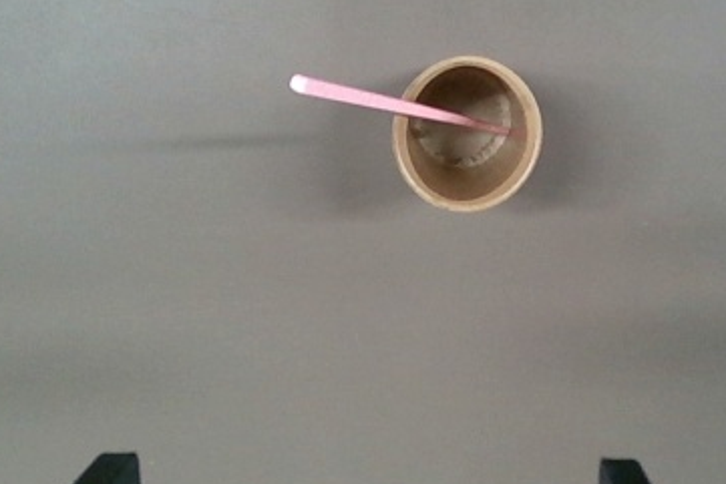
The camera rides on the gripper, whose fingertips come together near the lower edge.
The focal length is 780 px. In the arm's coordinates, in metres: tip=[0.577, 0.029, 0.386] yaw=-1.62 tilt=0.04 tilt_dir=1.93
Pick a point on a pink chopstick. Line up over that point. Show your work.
Pink chopstick: at (308, 87)
Spot straight below the gripper: (425, 205)
Gap right in the picture: about -0.060 m
Gap up in the picture: about 0.082 m
Picture right, in the arm's axes = (cos(yaw), sin(yaw)) = (cos(-1.62), sin(-1.62)) = (-0.049, -0.999)
Picture up, in the arm's axes = (-sin(yaw), cos(yaw)) = (0.999, -0.049)
Move = gap right * picture right + gap up * picture up = -0.060 * (-0.049, -0.999) + 0.082 * (0.999, -0.049) = (0.085, 0.056) m
Goal = tip + move = (0.577, 0.029) + (0.085, 0.056) = (0.662, 0.085) m
Length of the move = sqrt(0.085^2 + 0.056^2) = 0.102 m
Lined up before moving (within 0.02 m)? 0.102 >= 0.02, so no
